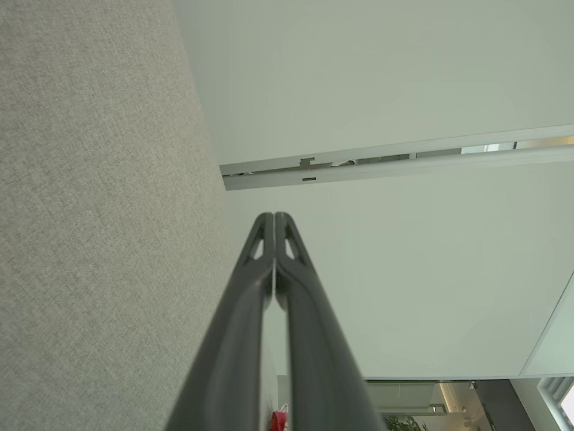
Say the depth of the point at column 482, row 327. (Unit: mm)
Approximately 1027 millimeters
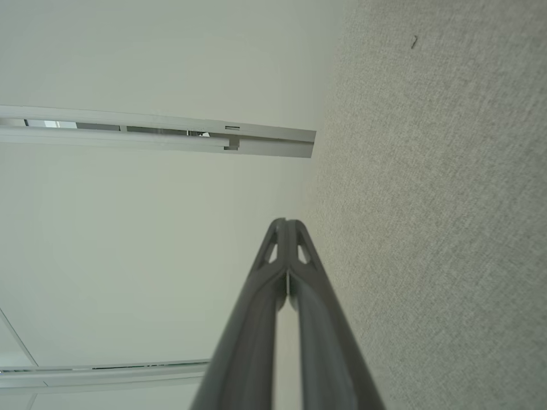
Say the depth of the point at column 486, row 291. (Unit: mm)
Approximately 137 millimeters
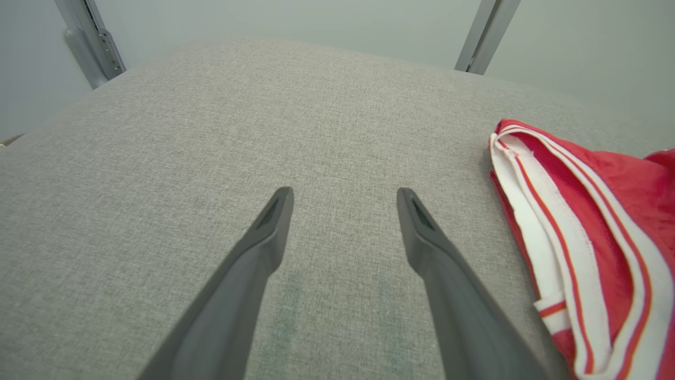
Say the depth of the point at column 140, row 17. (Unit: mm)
Approximately 664 millimeters
